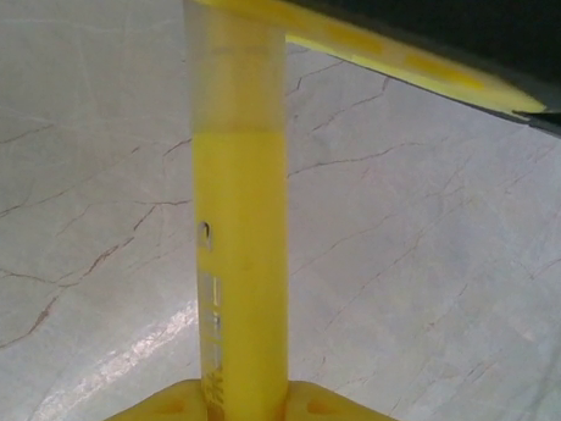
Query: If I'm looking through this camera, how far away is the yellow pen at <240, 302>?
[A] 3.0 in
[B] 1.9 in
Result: [A]
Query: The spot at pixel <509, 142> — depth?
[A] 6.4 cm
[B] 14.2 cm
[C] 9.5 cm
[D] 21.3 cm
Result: [D]
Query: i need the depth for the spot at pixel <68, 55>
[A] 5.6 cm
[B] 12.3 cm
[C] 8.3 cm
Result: [B]
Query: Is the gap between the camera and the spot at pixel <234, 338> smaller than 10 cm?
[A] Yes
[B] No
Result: [A]
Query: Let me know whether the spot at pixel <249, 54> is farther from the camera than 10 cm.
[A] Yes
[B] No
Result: [B]
